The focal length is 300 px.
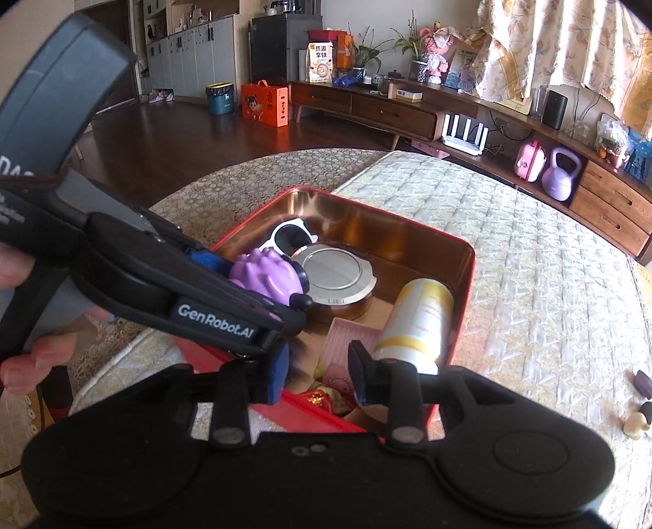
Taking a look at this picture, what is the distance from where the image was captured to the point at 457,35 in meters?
1.179

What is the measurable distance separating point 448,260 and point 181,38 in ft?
12.770

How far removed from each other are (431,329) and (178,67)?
13.330 ft

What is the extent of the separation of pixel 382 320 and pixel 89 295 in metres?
0.215

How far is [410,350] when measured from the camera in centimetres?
15.4

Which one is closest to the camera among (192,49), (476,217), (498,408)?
(498,408)

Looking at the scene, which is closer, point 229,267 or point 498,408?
point 498,408

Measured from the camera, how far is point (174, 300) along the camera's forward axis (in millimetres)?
88

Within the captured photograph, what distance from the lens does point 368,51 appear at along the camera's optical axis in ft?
5.460

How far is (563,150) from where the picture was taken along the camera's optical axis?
3.402 ft

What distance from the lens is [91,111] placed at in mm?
62

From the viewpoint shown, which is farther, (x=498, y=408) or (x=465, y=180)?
(x=465, y=180)

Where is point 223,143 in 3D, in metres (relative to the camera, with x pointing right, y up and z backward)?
(-0.665, 0.928, -1.877)

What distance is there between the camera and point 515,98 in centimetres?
117.3

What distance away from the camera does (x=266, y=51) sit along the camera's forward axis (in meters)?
1.849

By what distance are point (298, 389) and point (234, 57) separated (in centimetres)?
289.9

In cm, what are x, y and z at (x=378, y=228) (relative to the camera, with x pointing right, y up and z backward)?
(5.3, 4.5, -27.2)

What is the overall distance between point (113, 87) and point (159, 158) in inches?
85.31

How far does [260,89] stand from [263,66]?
269 millimetres

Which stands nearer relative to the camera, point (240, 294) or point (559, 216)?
point (240, 294)

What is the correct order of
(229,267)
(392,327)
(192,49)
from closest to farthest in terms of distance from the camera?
(392,327), (229,267), (192,49)

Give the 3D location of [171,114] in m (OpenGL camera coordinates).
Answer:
(-1.619, 1.790, -2.670)

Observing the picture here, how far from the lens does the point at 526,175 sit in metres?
1.217
